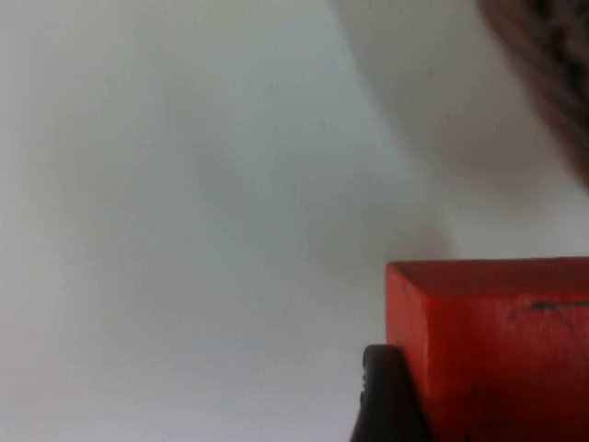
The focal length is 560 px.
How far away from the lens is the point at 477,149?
0.190 meters

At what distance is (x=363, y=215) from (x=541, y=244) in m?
0.060

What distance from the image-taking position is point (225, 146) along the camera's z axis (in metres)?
0.191

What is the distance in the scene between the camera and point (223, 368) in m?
0.191

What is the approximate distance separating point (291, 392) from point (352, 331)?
0.097 feet

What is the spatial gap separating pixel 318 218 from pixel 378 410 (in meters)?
0.108

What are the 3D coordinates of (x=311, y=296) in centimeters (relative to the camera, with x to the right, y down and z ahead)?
(0.4, 2.2, 19.1)

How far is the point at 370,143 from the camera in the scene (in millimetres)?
191

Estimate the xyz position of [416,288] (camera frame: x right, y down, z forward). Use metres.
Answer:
(0.022, 0.011, 0.105)

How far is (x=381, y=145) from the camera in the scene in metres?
0.191

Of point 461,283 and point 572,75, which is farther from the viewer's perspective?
point 572,75

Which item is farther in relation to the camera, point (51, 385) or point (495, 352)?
point (51, 385)

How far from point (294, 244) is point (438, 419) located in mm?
103

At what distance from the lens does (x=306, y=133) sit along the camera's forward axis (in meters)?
0.191

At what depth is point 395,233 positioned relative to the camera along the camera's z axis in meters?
0.191

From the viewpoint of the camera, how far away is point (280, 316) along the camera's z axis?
0.628 feet

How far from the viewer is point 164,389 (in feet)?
0.628

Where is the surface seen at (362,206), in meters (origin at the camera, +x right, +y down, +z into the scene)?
(0.022, -0.008, 0.191)

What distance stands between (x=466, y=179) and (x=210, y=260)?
0.090 metres

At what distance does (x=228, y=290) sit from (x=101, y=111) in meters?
0.074

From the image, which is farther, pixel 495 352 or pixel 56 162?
pixel 56 162
